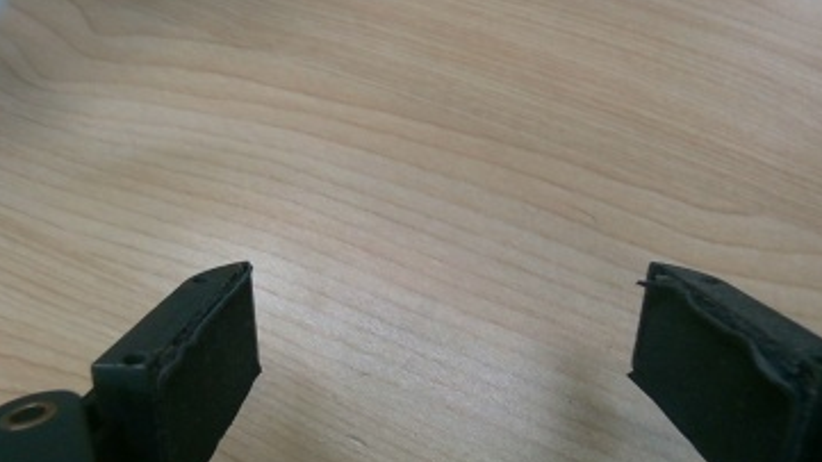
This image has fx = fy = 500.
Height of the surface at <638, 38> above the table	0 cm
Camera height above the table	12 cm
